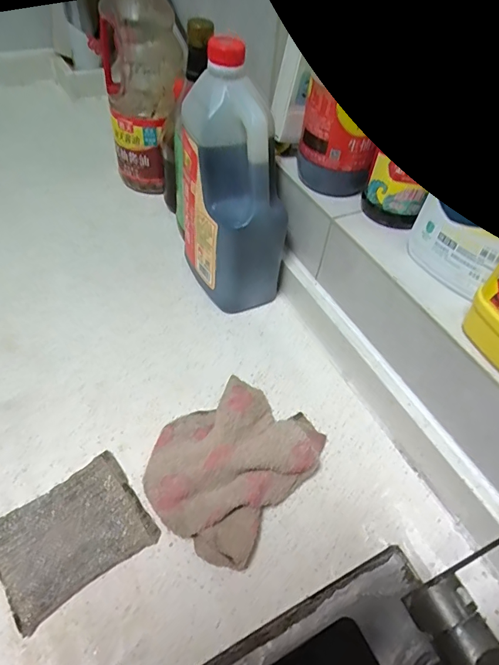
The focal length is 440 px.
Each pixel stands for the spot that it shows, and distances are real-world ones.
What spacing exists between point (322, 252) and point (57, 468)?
0.35 metres

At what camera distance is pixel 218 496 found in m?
0.38

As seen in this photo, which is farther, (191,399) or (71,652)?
(191,399)

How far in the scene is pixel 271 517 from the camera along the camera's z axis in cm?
39.2

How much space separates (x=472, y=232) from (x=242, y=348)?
10.30 inches

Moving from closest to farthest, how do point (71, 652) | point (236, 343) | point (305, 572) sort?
1. point (71, 652)
2. point (305, 572)
3. point (236, 343)

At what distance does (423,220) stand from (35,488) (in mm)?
426

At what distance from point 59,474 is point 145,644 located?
0.521 ft

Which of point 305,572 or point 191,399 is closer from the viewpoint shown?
point 305,572

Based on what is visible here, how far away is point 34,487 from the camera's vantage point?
391 millimetres

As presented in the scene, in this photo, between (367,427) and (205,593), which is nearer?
(205,593)

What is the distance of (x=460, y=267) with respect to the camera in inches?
15.42

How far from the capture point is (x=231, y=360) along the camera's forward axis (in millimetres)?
497

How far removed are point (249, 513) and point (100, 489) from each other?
0.430 feet

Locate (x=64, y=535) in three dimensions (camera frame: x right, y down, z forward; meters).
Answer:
(-0.150, 0.166, 0.360)

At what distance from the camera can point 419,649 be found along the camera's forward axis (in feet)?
1.13

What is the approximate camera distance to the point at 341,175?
0.47m

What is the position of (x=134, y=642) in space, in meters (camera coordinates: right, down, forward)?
(-0.084, 0.228, 0.326)

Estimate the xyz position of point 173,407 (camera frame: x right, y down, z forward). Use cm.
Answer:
(-7.7, 7.7, 44.9)

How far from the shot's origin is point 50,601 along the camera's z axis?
33.2cm

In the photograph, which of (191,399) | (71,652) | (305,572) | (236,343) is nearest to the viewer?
(71,652)

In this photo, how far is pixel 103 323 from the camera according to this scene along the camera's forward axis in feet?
1.69

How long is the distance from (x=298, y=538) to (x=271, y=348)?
21.0 centimetres
